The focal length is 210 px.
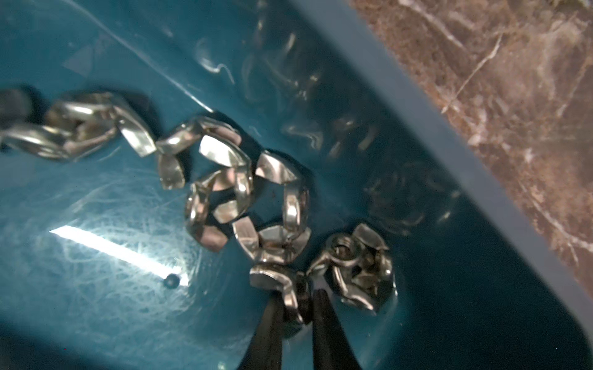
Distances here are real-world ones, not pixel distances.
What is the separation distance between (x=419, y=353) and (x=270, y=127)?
0.122m

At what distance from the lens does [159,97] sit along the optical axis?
0.257 ft

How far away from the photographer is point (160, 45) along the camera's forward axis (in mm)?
74

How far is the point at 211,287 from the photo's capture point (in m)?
0.093

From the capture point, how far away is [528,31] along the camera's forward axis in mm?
116

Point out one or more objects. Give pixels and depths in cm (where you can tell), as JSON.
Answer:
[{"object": "teal storage box", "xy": [481, 304]}, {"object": "loose wing nuts", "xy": [224, 179], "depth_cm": 8.1}]

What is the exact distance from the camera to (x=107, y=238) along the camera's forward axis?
0.267 feet

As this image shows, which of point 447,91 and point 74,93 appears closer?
point 74,93

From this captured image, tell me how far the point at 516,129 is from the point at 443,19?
76mm

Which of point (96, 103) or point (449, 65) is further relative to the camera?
point (449, 65)

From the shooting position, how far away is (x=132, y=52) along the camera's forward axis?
75 millimetres

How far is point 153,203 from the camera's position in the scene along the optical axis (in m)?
0.083

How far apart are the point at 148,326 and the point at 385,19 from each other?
168 mm

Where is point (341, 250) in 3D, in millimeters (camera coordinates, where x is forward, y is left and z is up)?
(96, -22, -28)

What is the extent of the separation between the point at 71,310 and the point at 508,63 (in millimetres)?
237

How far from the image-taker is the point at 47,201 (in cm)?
7.6

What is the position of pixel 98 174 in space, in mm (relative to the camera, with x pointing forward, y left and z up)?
(78, 74, 4)

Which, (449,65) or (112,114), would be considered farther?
(449,65)
